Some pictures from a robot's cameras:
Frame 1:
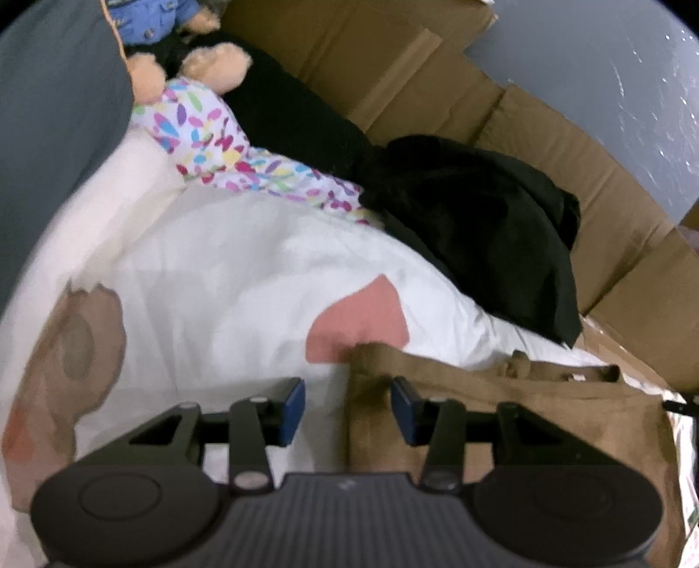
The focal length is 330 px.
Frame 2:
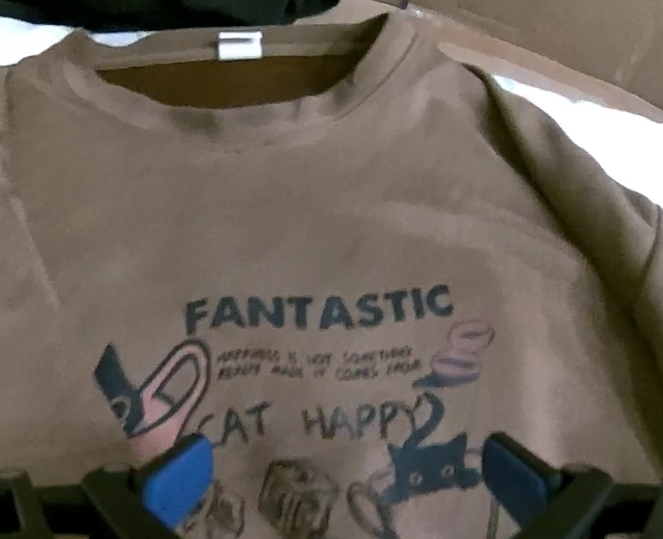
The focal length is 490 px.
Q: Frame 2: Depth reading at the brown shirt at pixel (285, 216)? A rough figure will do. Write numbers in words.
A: Twenty-three centimetres
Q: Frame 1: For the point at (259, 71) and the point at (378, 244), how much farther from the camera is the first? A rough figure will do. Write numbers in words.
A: Five centimetres
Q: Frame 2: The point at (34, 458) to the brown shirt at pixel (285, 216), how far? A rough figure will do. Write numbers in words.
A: Fifteen centimetres
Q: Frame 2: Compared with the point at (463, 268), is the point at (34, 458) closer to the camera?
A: Yes
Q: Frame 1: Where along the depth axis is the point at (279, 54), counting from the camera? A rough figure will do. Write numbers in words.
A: Thirty centimetres
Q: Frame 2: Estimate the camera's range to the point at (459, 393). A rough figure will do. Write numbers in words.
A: Twenty centimetres
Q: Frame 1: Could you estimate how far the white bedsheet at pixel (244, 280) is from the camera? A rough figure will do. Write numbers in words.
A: Seventeen centimetres
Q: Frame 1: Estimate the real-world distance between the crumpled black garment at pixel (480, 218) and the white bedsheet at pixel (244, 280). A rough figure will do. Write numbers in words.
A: Twenty-one centimetres
